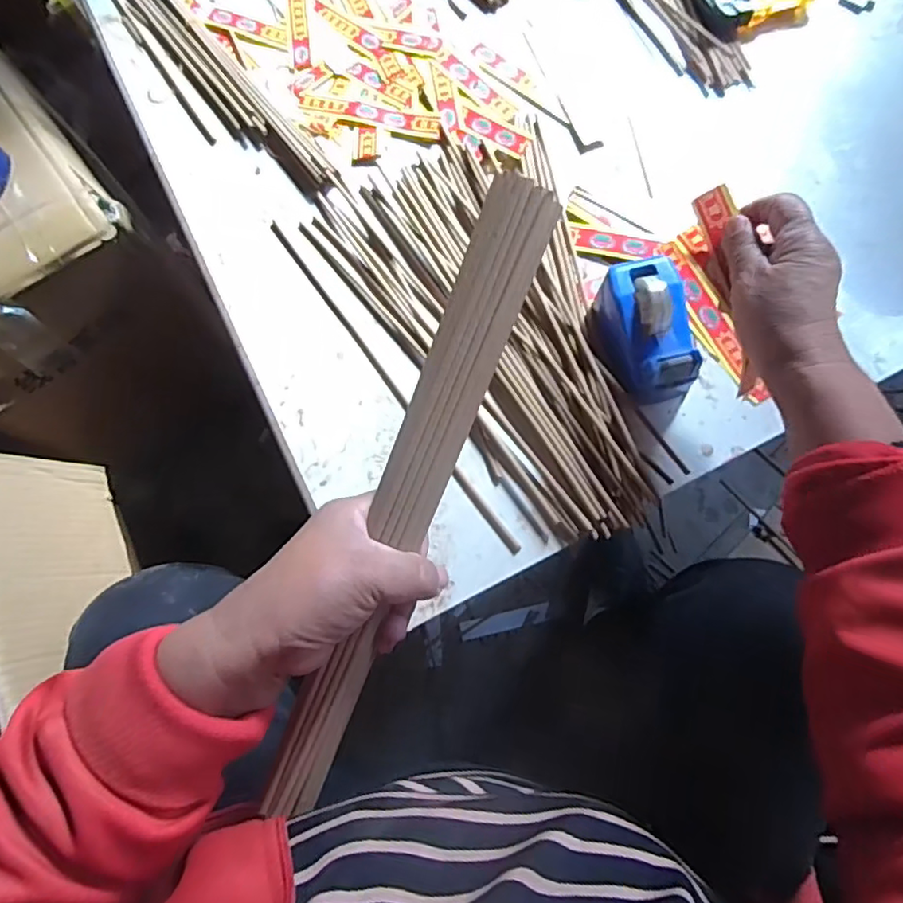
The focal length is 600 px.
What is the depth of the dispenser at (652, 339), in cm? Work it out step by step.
Endpoints: (624, 263), (661, 403)
Physical size: about 11.1 cm
Size in the image = sqrt((661 - 624)^2 + (403 - 263)^2) = 145 px
Distance = focal length * physical size / size in the image = 600 * 11.1 / 145 = 45.9 cm
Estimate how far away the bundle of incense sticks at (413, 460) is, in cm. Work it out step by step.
Endpoints: (531, 182), (278, 815)
Physical size: about 34.2 cm
Size in the image = sqrt((531 - 278)^2 + (815 - 182)^2) = 682 px
Distance = focal length * physical size / size in the image = 600 * 34.2 / 682 = 30.1 cm
